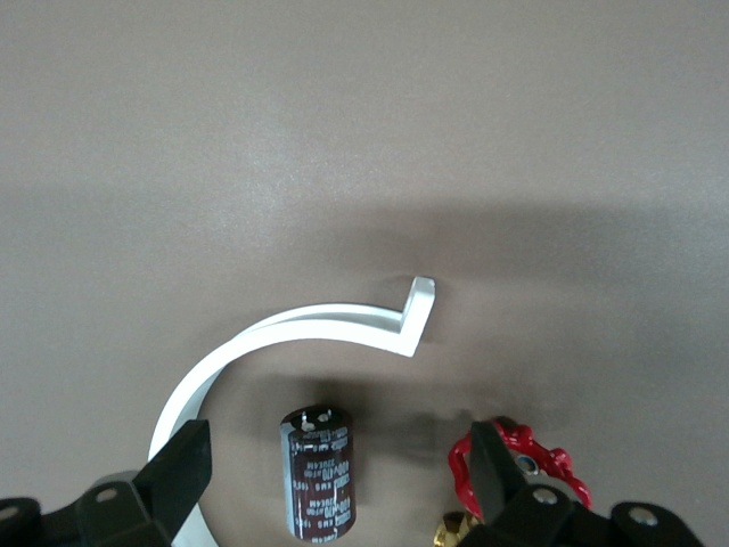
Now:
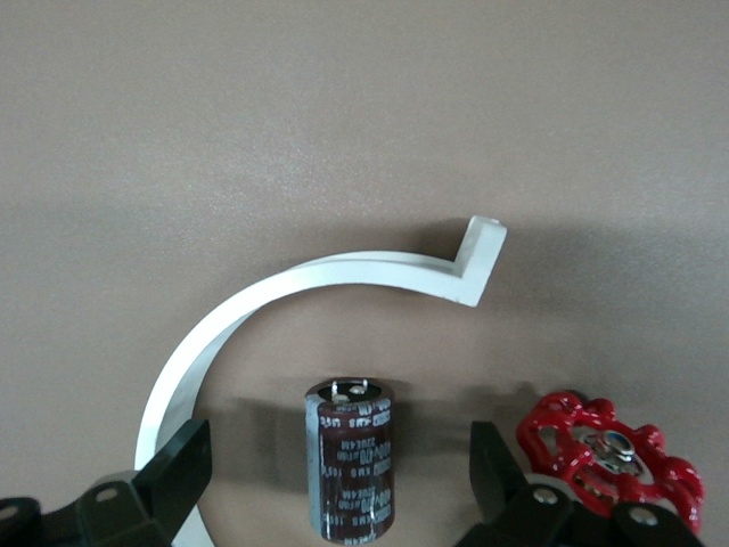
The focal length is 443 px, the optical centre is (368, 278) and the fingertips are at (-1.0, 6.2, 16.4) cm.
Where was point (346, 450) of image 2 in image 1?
[311, 469]
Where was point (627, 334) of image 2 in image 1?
[548, 370]
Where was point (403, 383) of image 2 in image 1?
[364, 410]
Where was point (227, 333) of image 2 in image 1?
[217, 373]
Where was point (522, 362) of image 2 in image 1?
[461, 393]
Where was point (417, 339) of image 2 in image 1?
[374, 374]
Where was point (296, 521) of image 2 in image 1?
[280, 520]
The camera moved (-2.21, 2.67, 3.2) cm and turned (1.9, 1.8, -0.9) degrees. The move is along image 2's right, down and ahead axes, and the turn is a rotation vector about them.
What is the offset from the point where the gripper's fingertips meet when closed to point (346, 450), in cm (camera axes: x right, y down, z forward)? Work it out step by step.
Same point in image 1: (311, 469)
Lens distortion: small
Without the rotation = (311, 469) rotated by (-1.9, -1.8, 0.9) degrees = (293, 487)
Parallax in x = 293 − 346 = -53 px
Pixels from centre = 293 − 368 = -75 px
Depth = (focal length × move right − pixels from centre × move ahead) / parallax = (443 × (-2.21) − (-75) × 3.2) / (-53) = (-979.03 − (-240)) / (-53) = -739.03 / (-53) = 13.9 cm
Right of the camera = (x − centre x) × depth / focal length = (346 − 368) × 13.9 / 443 = -0.7 cm
Down from the camera = (y − centre y) × depth / focal length = (450 − 278) × 13.9 / 443 = 5.4 cm
Offset = (right, down, depth) − fingertips = (-0.7, 5.4, 13.9) − (-1.0, 6.2, 16.4) = (0.3, -0.8, -2.5) cm
Would closing now pinch that exact spot? maybe
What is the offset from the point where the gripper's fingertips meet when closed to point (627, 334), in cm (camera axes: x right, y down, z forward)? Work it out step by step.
Same point in image 1: (548, 370)
Lens distortion: small
Without the rotation = (548, 370) rotated by (-1.9, -1.8, 0.9) degrees = (532, 387)
Parallax in x = 532 − 627 = -95 px
Pixels from centre = 532 − 368 = 164 px
Depth = (focal length × move right − pixels from centre × move ahead) / parallax = (443 × (-2.21) − 164 × 3.2) / (-95) = (-979.03 − 524.8) / (-95) = -1503.83 / (-95) = 15.8 cm
Right of the camera = (x − centre x) × depth / focal length = (627 − 368) × 15.8 / 443 = 9.2 cm
Down from the camera = (y − centre y) × depth / focal length = (334 − 278) × 15.8 / 443 = 2.0 cm
Offset = (right, down, depth) − fingertips = (9.2, 2.0, 15.8) − (-1.0, 6.2, 16.4) = (10.2, -4.2, -0.6) cm
Would closing now pinch that exact spot? no
